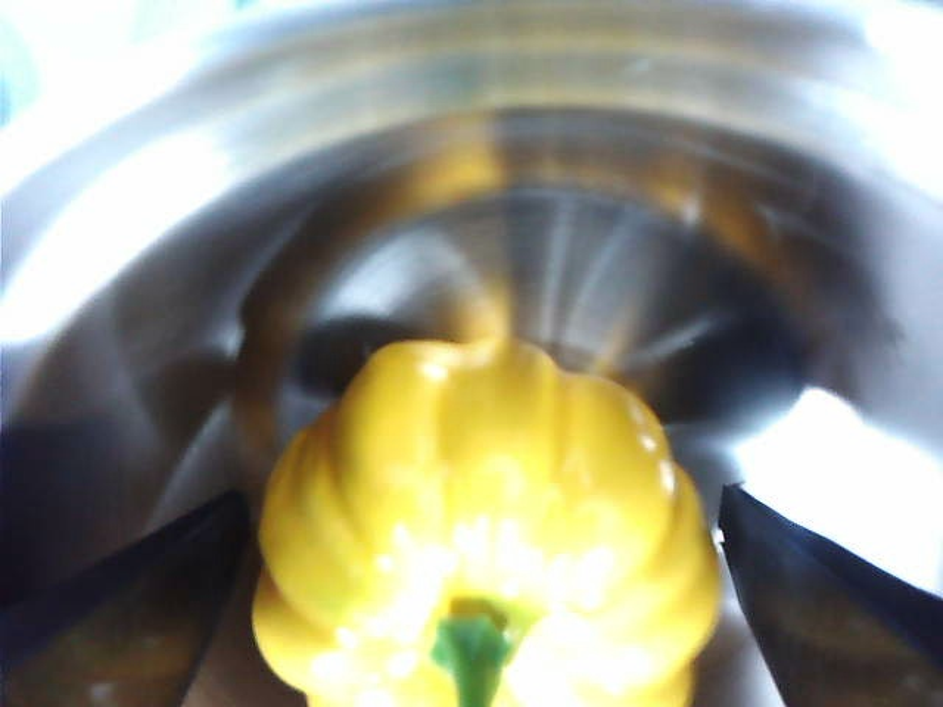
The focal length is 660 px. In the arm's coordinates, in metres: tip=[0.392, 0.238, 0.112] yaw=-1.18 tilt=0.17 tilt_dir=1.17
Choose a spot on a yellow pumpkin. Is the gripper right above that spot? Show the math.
Yellow pumpkin: at (486, 488)
Where the gripper would land: (488, 511)
Error right in the image ~ 0.003 m
Error up in the image ~ 0.020 m
Image right, in the arm's axes = (cos(yaw), sin(yaw)) = (cos(-1.18), sin(-1.18)) = (0.381, -0.925)
Image up, in the arm's axes = (-sin(yaw), cos(yaw)) = (0.925, 0.381)
Move = error right * image right + error up * image up = 0.003 * (0.381, -0.925) + 0.020 * (0.925, 0.381) = (0.020, 0.005) m
Goal = tip + move = (0.392, 0.238) + (0.020, 0.005) = (0.412, 0.243) m
Distance to move = sqrt(0.020**2 + 0.005**2) = 0.021 m
Lined up (within 0.02 m)? 0.021 >= 0.02, so no
